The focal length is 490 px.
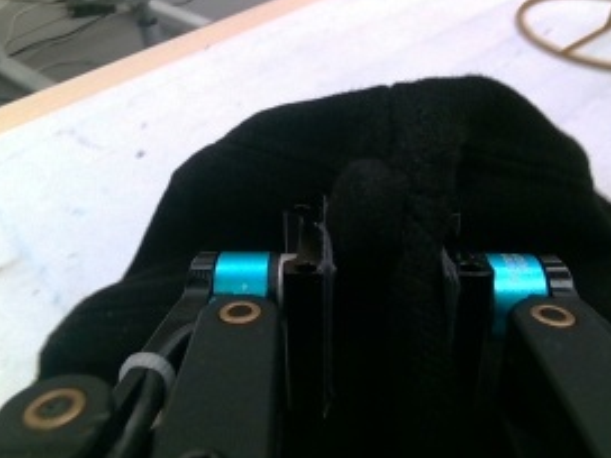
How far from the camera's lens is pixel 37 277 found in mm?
264

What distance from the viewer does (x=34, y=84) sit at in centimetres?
146.0

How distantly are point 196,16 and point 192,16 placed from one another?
0.017m

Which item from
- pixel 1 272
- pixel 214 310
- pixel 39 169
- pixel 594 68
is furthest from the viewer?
pixel 594 68

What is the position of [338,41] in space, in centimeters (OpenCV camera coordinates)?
(2.9, -16.8, 43.0)

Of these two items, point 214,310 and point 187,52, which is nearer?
point 214,310

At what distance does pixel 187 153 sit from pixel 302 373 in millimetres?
268

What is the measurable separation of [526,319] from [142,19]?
4.208 feet

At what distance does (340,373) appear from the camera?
0.087m

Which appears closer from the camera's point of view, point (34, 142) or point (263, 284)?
point (263, 284)

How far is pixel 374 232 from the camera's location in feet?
0.289

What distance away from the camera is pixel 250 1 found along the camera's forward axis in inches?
77.94

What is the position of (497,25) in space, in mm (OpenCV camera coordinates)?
(180, -191, 445)

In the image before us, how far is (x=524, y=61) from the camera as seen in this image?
15.74 inches

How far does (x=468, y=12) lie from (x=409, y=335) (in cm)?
47.1

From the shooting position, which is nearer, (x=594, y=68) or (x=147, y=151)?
(x=147, y=151)

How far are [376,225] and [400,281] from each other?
11mm

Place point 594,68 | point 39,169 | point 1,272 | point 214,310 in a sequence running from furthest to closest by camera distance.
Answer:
1. point 594,68
2. point 39,169
3. point 1,272
4. point 214,310

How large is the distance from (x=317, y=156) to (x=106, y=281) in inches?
7.11

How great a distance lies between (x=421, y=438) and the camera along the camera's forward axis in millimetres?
75

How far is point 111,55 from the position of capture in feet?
5.542

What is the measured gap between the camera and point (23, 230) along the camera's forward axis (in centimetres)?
28.7

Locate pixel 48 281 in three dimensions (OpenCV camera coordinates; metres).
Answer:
(-0.135, 0.028, 0.261)
